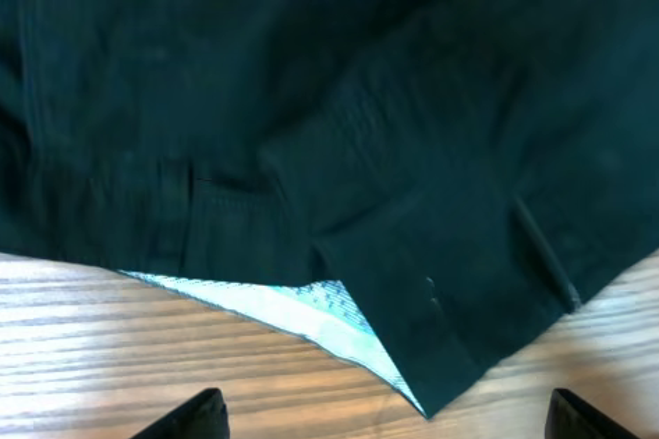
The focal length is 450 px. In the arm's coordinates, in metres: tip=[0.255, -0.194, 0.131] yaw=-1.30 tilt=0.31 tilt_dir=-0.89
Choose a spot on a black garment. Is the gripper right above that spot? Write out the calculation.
Black garment: pixel (450, 152)
Spot straight below the gripper: (308, 227)
Error right in the image ~ 0.074 m
Error up in the image ~ 0.034 m
Image right, in the arm's axes = (cos(yaw), sin(yaw)) = (cos(-1.30), sin(-1.30)) = (0.267, -0.964)
Image up, in the arm's axes = (-sin(yaw), cos(yaw)) = (0.964, 0.267)
Move = error right * image right + error up * image up = 0.074 * (0.267, -0.964) + 0.034 * (0.964, 0.267) = (0.053, -0.062) m
Target = tip + move = (0.255, -0.194) + (0.053, -0.062) = (0.308, -0.256) m
Length of the move = sqrt(0.053**2 + (-0.062)**2) = 0.082 m
Lined up (within 0.02 m)? 0.082 >= 0.02, so no
